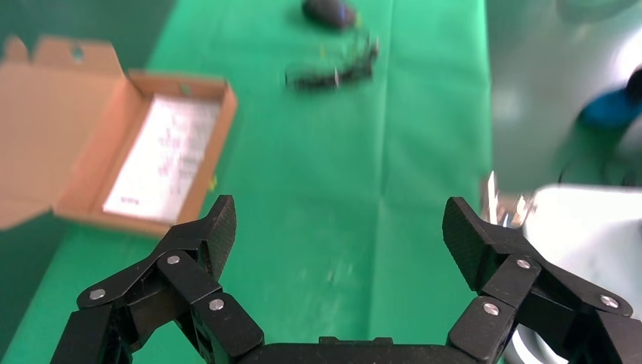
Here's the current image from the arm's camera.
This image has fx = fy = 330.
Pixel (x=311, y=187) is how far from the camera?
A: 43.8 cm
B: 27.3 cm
A: 43.8 cm
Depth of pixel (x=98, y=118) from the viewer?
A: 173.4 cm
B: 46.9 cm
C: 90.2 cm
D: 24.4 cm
B: 46.9 cm
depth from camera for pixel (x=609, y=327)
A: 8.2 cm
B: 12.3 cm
A: 8.2 cm
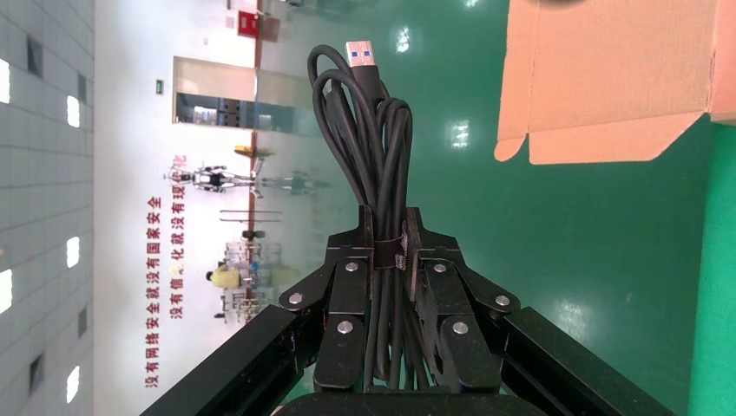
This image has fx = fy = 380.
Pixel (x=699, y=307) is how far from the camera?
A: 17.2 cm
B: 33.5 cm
B: 33.5 cm
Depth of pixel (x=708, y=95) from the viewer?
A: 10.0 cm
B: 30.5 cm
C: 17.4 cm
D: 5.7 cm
B: 30.5 cm
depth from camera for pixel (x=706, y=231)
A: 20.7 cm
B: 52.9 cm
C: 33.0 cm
C: 33.0 cm
